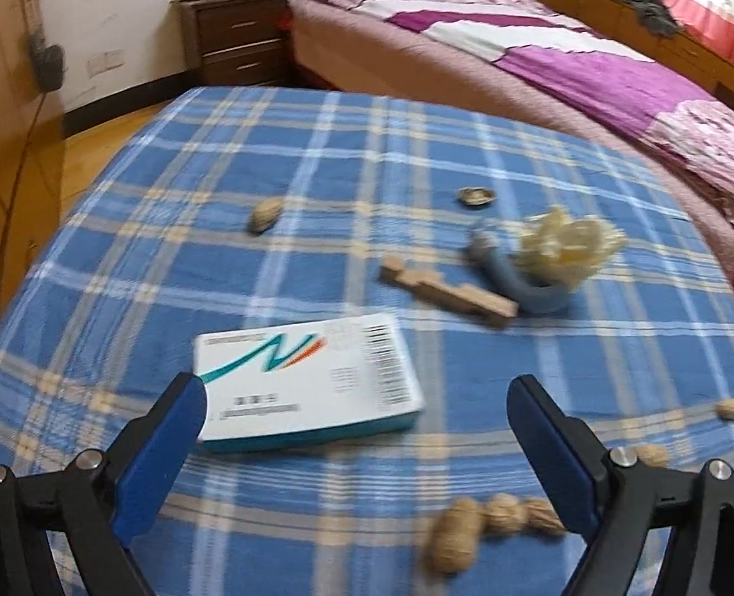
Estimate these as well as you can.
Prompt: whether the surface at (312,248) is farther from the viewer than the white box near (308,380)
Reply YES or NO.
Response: YES

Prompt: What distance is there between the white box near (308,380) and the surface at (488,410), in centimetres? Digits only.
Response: 8.4

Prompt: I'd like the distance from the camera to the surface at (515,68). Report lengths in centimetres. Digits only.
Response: 78.8

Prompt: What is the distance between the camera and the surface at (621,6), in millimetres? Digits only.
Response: 1823

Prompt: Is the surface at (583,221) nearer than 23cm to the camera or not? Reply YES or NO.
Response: YES

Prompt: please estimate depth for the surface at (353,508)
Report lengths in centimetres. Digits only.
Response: 13.8

